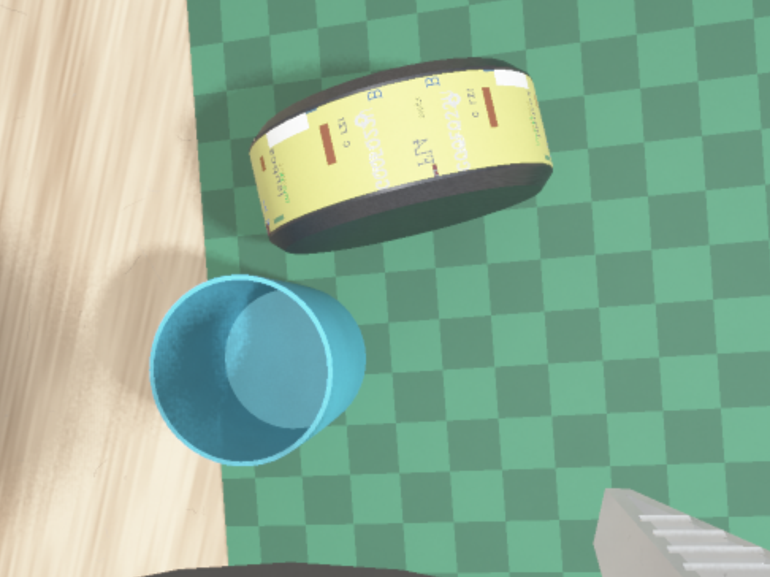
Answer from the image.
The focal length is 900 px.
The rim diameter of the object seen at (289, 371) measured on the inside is 52 mm.
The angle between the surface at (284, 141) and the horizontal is 37°.
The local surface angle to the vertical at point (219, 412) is 1°.
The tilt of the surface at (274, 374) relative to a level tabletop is 0°.
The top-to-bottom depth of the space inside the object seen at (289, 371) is 62 mm.
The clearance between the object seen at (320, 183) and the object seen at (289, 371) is 9 mm.
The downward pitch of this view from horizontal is 82°.
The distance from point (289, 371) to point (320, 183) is 100 mm.
